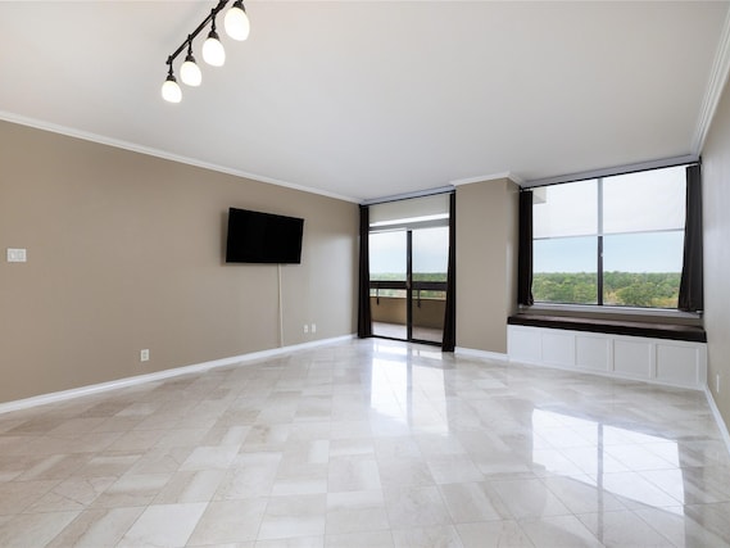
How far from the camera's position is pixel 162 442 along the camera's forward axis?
2.68 meters

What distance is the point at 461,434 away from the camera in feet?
8.83

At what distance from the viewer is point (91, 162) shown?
3.80 m

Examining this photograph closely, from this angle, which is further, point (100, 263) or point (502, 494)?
point (100, 263)

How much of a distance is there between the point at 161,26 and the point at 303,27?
870mm

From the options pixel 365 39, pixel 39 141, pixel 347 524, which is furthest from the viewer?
pixel 39 141

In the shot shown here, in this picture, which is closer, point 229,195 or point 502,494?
point 502,494

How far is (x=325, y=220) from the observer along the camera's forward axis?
20.5 feet

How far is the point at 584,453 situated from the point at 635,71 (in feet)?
9.27

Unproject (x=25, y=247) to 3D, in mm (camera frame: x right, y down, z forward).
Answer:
(-3281, -261, 3416)

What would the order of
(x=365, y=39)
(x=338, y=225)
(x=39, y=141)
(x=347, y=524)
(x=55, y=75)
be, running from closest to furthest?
(x=347, y=524)
(x=365, y=39)
(x=55, y=75)
(x=39, y=141)
(x=338, y=225)

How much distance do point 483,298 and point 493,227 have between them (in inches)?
43.0

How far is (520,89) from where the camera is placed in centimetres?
265

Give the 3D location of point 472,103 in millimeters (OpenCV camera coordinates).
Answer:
(944, -1483, 2885)

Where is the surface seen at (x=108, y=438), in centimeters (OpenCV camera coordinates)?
(-202, 130, 276)

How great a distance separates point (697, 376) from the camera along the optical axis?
3.59 metres

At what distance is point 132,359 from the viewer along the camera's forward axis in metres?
4.06

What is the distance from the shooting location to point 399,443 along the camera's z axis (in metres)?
2.57

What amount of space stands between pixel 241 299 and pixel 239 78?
3208 mm

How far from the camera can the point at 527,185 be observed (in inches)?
206

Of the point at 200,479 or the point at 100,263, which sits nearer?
the point at 200,479

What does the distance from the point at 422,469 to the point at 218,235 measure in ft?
13.2

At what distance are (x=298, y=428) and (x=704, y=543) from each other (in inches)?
101
